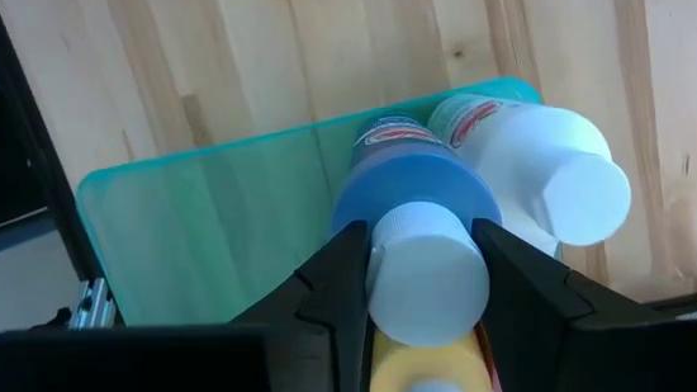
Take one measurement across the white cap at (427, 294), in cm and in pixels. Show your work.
True size ~ 3.3 cm
Edges: (427, 202), (427, 345)
Size in pixels = 345 - 202 = 143 px
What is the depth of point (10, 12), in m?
0.26
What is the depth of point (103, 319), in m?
0.30
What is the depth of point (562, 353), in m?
0.06
